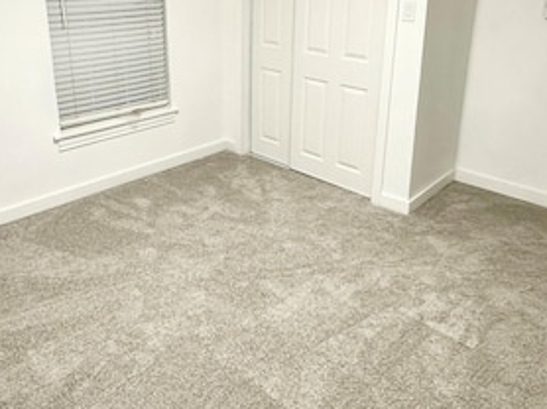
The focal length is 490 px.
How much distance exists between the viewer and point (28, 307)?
2245 mm

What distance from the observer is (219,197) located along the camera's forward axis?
3288 mm

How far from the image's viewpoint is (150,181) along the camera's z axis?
11.4 ft

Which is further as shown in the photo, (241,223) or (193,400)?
(241,223)

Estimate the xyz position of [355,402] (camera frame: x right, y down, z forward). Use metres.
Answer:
(0.27, 0.67, 1.89)

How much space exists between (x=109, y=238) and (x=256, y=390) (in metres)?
1.32

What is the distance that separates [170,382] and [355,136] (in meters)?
1.99

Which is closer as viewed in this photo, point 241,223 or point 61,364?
point 61,364

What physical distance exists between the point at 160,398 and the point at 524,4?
2920mm

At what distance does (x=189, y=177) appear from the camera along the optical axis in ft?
11.7

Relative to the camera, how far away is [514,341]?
2.19 meters

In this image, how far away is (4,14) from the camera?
244 centimetres

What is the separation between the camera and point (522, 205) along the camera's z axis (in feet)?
10.8

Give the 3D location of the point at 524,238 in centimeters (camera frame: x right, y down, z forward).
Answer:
(139, 15, 291)

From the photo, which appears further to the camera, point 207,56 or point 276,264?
point 207,56

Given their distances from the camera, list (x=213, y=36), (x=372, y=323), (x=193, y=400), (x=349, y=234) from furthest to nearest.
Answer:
1. (x=213, y=36)
2. (x=349, y=234)
3. (x=372, y=323)
4. (x=193, y=400)

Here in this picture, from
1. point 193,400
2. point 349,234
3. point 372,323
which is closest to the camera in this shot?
point 193,400

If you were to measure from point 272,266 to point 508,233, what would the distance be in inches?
55.6

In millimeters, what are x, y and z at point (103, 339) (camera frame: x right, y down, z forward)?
(-716, 532, 2096)

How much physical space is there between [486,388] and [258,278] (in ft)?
3.44

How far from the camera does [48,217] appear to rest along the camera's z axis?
2981mm

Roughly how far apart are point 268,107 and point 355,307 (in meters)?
1.90

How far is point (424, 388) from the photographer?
6.41ft
